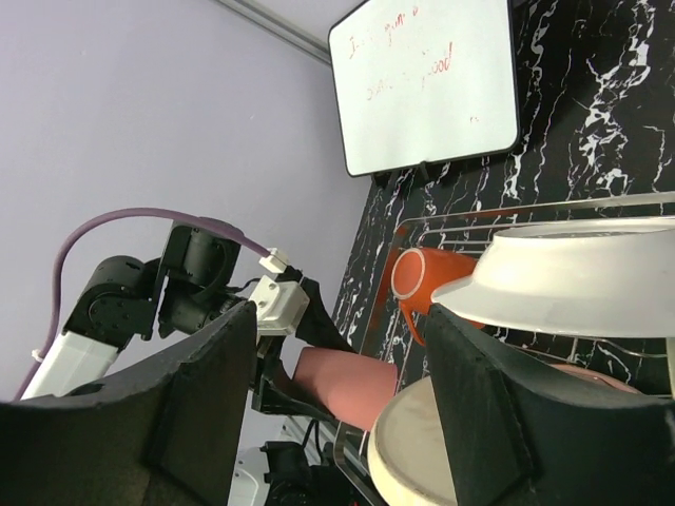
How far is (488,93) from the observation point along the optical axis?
0.546 meters

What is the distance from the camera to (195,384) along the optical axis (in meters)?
0.091

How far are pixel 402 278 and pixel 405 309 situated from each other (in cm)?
3.4

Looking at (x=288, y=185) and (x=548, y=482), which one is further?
(x=288, y=185)

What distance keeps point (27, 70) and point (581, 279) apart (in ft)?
2.816

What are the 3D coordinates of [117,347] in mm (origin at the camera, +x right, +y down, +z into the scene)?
(-212, 85, 387)

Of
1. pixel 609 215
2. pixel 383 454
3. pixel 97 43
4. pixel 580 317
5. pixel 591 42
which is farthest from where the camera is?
pixel 97 43

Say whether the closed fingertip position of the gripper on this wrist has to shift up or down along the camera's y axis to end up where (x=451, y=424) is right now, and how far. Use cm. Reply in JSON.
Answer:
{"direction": "down", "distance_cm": 2.6}

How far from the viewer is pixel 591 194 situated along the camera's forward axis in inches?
16.80

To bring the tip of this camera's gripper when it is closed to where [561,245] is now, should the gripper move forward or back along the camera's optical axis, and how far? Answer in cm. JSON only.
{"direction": "forward", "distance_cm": 8.0}

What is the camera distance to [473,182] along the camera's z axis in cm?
60.0

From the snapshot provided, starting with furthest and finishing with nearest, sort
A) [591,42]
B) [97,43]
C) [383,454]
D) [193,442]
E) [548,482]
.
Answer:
[97,43] > [591,42] > [383,454] > [193,442] > [548,482]

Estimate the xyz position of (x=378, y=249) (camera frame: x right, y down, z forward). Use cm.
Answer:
(6.9, -1.6, 78.2)

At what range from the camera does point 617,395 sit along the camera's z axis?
2.59 inches

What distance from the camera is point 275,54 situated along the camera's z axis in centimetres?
85.2

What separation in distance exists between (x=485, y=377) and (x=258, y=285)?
0.301 m

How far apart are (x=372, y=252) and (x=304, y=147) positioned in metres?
0.283

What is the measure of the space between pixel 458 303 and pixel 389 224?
1.739 feet

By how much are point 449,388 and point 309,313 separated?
0.334 m

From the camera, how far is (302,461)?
575 mm

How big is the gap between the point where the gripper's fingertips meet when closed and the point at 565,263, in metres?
0.145

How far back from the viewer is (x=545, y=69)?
541 mm

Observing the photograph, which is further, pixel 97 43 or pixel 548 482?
pixel 97 43

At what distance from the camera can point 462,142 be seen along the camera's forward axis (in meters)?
0.601

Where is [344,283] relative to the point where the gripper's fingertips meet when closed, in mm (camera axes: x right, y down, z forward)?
(7, 34, 712)

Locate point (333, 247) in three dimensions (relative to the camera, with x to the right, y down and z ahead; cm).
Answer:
(-1.8, -2.3, 92.9)
